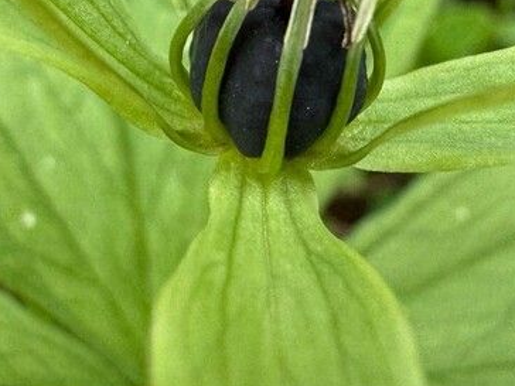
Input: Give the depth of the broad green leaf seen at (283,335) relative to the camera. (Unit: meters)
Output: 0.096 m, roughly.
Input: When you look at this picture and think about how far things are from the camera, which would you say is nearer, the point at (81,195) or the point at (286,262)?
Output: The nearer one is the point at (286,262).
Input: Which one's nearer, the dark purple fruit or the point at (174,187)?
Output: The closer one is the dark purple fruit.
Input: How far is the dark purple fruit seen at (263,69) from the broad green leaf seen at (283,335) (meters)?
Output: It comes to 0.016 m.
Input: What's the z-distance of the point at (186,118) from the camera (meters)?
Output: Around 0.111 m.
